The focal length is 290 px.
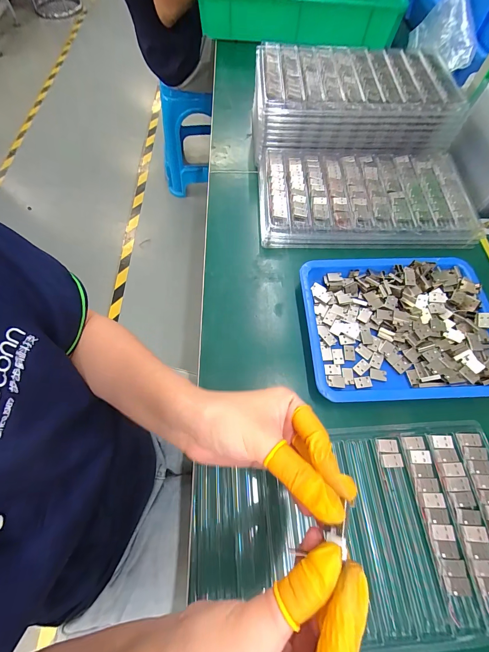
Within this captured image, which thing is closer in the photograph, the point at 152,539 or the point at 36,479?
the point at 36,479

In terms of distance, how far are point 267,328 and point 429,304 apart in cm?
19.5

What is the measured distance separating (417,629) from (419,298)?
12.08 inches

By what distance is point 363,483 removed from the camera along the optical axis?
0.275 m

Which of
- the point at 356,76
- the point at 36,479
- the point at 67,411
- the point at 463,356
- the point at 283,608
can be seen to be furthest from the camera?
the point at 356,76

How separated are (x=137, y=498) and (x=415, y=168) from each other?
24.69 inches

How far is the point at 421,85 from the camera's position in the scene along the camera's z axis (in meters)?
0.422

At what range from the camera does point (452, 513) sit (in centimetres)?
25.9

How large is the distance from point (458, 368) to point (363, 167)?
314 millimetres

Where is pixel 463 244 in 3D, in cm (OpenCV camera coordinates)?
(30.2, -11.2, 39.3)

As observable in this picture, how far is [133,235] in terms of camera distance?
1462 mm

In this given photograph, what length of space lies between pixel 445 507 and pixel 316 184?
1.330 ft

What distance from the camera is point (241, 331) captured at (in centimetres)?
34.5

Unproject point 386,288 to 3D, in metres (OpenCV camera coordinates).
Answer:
(0.173, -0.046, 0.348)

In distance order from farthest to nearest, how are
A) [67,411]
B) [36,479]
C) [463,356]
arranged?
1. [463,356]
2. [67,411]
3. [36,479]

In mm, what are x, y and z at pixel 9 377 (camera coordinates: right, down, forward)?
(-171, 37, 207)

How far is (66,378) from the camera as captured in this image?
265 mm

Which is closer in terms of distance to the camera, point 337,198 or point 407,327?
point 407,327

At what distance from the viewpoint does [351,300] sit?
34.4 cm

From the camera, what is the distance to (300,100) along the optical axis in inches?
15.89

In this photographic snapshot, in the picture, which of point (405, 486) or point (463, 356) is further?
point (463, 356)

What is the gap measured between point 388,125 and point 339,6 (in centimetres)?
41.7

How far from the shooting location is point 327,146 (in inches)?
17.33
